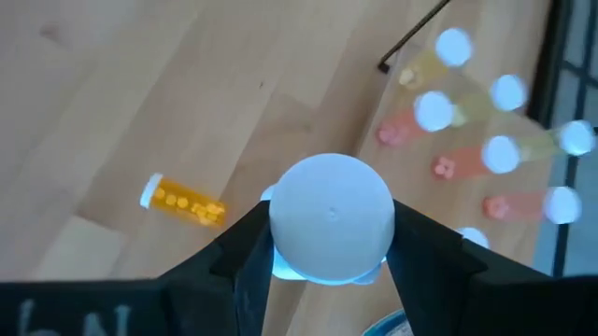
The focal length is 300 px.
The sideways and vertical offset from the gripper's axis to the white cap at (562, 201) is 18 centimetres right and 4 centimetres down.
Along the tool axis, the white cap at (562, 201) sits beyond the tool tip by 10 centimetres.
